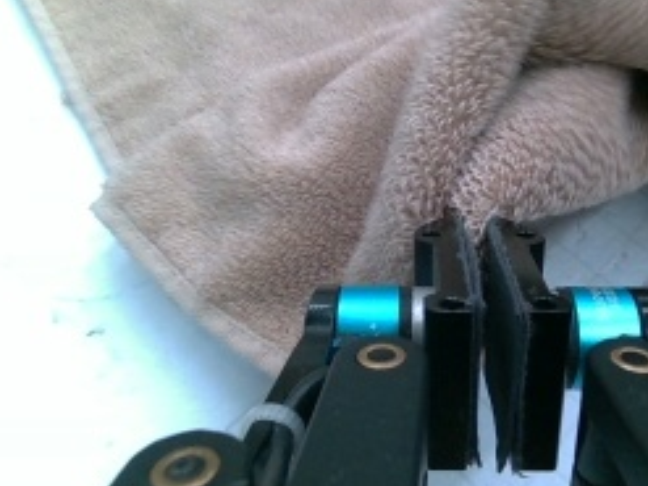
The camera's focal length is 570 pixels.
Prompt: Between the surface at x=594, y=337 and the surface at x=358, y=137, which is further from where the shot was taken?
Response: The surface at x=358, y=137.

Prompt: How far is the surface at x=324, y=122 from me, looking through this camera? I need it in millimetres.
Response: Roughly 176 mm.

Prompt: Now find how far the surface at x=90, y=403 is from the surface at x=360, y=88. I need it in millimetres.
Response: Roughly 122 mm.

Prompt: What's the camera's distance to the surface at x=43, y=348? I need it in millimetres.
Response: Roughly 188 mm.

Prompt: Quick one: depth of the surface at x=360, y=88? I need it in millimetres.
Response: Roughly 173 mm.

